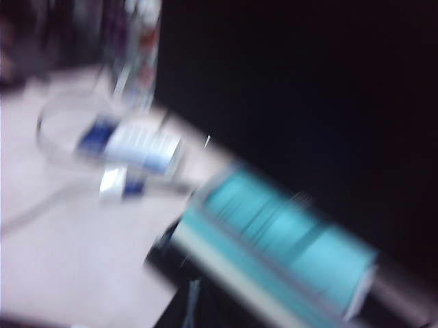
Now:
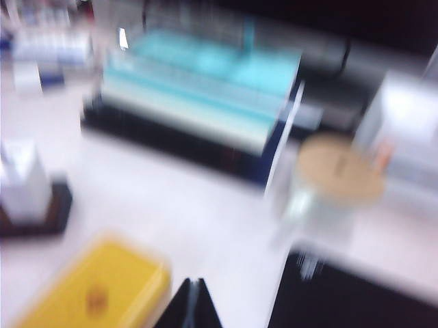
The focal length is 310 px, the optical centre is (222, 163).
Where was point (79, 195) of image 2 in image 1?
out of view
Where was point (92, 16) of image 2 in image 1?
hidden
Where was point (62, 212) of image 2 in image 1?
out of view
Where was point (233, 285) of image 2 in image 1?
out of view
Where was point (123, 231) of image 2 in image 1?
out of view
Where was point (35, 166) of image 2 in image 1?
out of view
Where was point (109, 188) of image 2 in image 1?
out of view
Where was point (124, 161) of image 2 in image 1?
hidden
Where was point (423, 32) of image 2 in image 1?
out of view
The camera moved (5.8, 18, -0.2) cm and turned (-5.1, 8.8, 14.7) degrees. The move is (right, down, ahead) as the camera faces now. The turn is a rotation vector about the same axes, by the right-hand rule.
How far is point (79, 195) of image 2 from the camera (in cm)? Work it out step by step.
In image 1: out of view, so can't triangulate
Estimated depth ≈ 41.0 cm
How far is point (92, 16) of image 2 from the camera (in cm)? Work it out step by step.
In image 1: hidden, so can't triangulate
Estimated depth ≈ 78.1 cm
